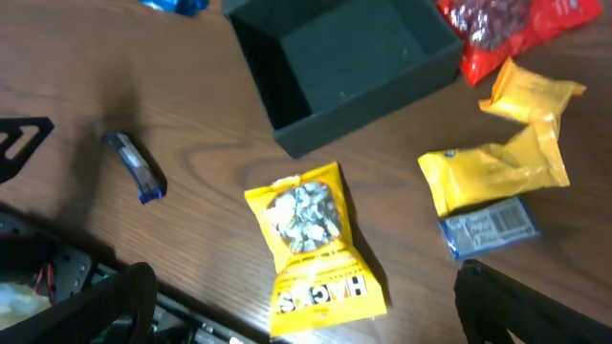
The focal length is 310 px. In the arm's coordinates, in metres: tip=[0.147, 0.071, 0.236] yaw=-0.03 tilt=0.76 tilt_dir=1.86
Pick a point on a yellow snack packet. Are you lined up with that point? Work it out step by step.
Yellow snack packet: at (328, 291)
Where the gripper would land if it went straight down: (369, 268)
Error right in the picture ≈ -0.040 m
Error up in the picture ≈ -0.022 m
Picture right, in the arm's axes = (cos(yaw), sin(yaw)) = (cos(-0.03), sin(-0.03)) = (1.000, -0.030)
Picture up, in the arm's axes = (-sin(yaw), cos(yaw)) = (0.030, 1.000)
Move = error right × picture right + error up × picture up = -0.040 × (1.000, -0.030) + (-0.022) × (0.030, 1.000) = (-0.041, -0.021) m
Target = tip + move = (0.147, 0.071) + (-0.041, -0.021) = (0.106, 0.050) m
Distance to move = √((-0.041)² + (-0.021)²) = 0.046 m
Lined up (within 0.02 m)? 0.046 ≥ 0.02, so no
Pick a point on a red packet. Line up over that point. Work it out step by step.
Red packet: at (504, 27)
Where the gripper would land if it went straight down: (369, 268)
Error right in the picture ≈ 0.150 m
Error up in the picture ≈ 0.239 m
Picture right, in the arm's axes = (cos(yaw), sin(yaw)) = (cos(-0.03), sin(-0.03)) = (1.000, -0.030)
Picture up, in the arm's axes = (-sin(yaw), cos(yaw)) = (0.030, 1.000)
Move = error right × picture right + error up × picture up = 0.150 × (1.000, -0.030) + 0.239 × (0.030, 1.000) = (0.157, 0.234) m
Target = tip + move = (0.147, 0.071) + (0.157, 0.234) = (0.304, 0.305) m
Distance to move = √(0.157² + 0.234²) = 0.282 m
Lined up already (within 0.02 m)? 0.282 ≥ 0.02, so no
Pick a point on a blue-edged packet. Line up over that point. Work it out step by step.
Blue-edged packet: at (490, 228)
Where the gripper would land if it went straight down: (369, 268)
Error right in the picture ≈ 0.111 m
Error up in the picture ≈ 0.036 m
Picture right, in the arm's axes = (cos(yaw), sin(yaw)) = (cos(-0.03), sin(-0.03)) = (1.000, -0.030)
Picture up, in the arm's axes = (-sin(yaw), cos(yaw)) = (0.030, 1.000)
Move = error right × picture right + error up × picture up = 0.111 × (1.000, -0.030) + 0.036 × (0.030, 1.000) = (0.112, 0.033) m
Target = tip + move = (0.147, 0.071) + (0.112, 0.033) = (0.259, 0.104) m
Distance to move = √(0.112² + 0.033²) = 0.117 m
Lined up already (within 0.02 m)? 0.117 ≥ 0.02, so no
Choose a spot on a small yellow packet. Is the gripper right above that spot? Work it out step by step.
Small yellow packet: at (530, 96)
Where the gripper would land if it went straight down: (369, 268)
Error right in the picture ≈ 0.162 m
Error up in the picture ≈ 0.162 m
Picture right, in the arm's axes = (cos(yaw), sin(yaw)) = (cos(-0.03), sin(-0.03)) = (1.000, -0.030)
Picture up, in the arm's axes = (-sin(yaw), cos(yaw)) = (0.030, 1.000)
Move = error right × picture right + error up × picture up = 0.162 × (1.000, -0.030) + 0.162 × (0.030, 1.000) = (0.167, 0.157) m
Target = tip + move = (0.147, 0.071) + (0.167, 0.157) = (0.314, 0.228) m
Distance to move = √(0.167² + 0.157²) = 0.229 m
Lined up (within 0.02 m)? 0.229 ≥ 0.02, so no
